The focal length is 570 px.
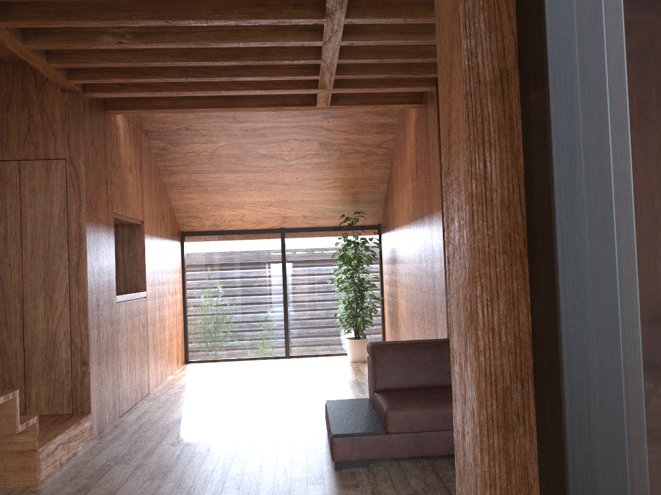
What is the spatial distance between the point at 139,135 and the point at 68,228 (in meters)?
1.63

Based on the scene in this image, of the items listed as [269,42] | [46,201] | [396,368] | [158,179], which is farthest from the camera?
[158,179]

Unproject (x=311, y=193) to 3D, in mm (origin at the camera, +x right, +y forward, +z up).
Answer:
(-314, 6323, 639)

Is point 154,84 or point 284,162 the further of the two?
point 284,162

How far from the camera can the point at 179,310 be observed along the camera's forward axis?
6.54m

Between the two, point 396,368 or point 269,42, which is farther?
point 396,368

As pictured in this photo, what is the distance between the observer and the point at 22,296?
12.2ft

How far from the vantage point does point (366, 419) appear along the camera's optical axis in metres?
3.29

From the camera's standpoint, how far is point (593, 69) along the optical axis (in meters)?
0.47

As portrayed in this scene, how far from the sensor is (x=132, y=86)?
3.84 meters

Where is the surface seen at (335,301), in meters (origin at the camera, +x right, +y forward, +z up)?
(-0.05, 6.89, -0.62)

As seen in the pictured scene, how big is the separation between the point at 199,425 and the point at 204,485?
1.16 metres

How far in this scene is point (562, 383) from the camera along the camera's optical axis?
1.61 ft

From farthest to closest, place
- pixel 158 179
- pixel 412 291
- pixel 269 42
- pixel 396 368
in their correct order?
pixel 158 179
pixel 412 291
pixel 396 368
pixel 269 42

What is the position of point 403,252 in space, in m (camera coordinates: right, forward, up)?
(0.61, 5.48, -0.02)

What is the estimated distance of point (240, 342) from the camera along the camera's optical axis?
6800 mm

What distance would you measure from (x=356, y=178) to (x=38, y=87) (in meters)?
3.24

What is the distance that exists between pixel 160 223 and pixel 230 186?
2.75 ft

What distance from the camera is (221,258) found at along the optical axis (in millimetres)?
6813

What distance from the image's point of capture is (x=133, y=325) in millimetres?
4746

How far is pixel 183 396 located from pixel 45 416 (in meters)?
1.37

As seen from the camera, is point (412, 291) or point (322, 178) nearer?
point (412, 291)

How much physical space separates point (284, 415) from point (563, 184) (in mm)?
3929
